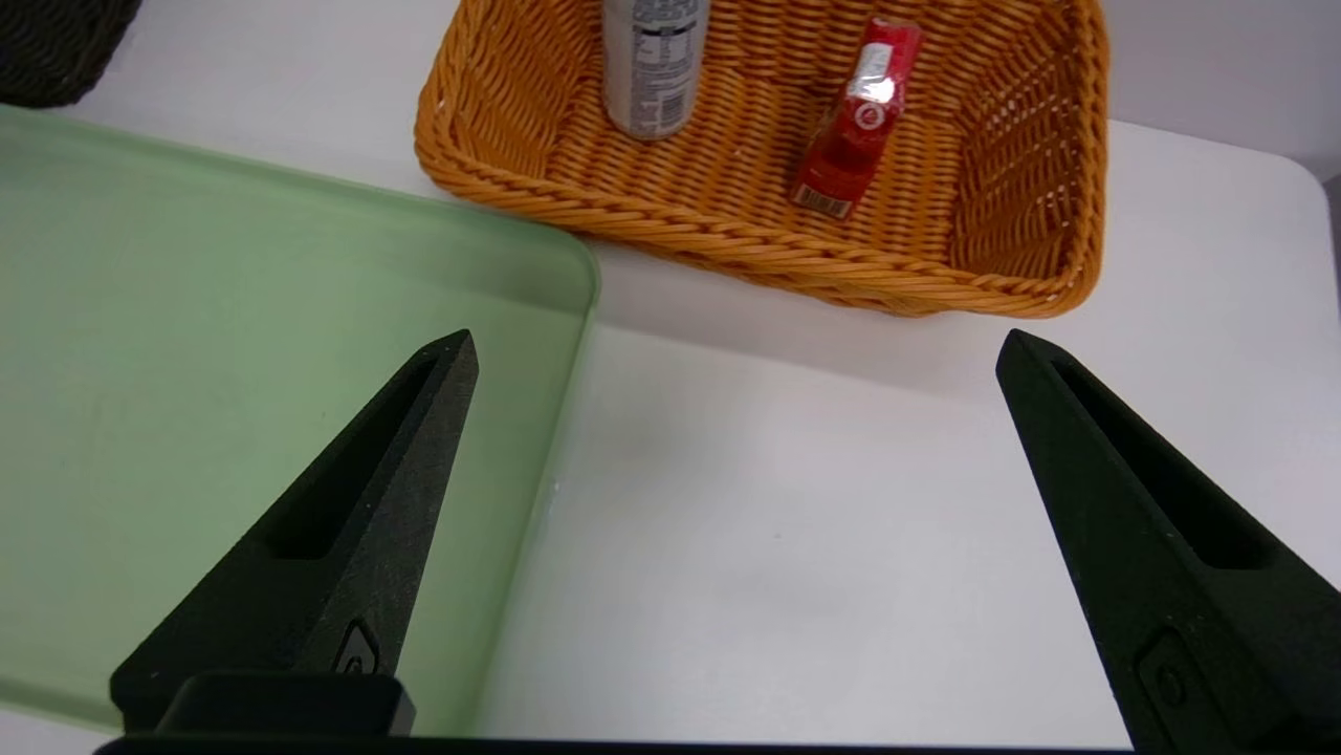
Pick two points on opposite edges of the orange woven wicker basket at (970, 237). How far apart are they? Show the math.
True size ≈ 29.3 cm
Edges: (419, 158), (1105, 158)
Apparent size = 1105 - 419 = 686 px
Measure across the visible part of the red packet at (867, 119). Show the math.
True size ≈ 2.6 cm
Edges: (835, 105), (891, 129)
Apparent size = √((891 - 835)² + (129 - 105)²) = 61 px
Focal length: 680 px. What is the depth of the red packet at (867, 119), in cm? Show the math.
Depth = focal length × true size / apparent size = 680 × 2.6 / 61 = 29.0 cm
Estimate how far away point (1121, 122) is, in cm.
41.6
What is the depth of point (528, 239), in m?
0.36
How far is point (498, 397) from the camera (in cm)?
33.5
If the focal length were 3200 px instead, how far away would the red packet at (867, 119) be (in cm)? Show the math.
Depth = focal length × true size / apparent size = 3200 × 2.6 / 61 = 136.4 cm
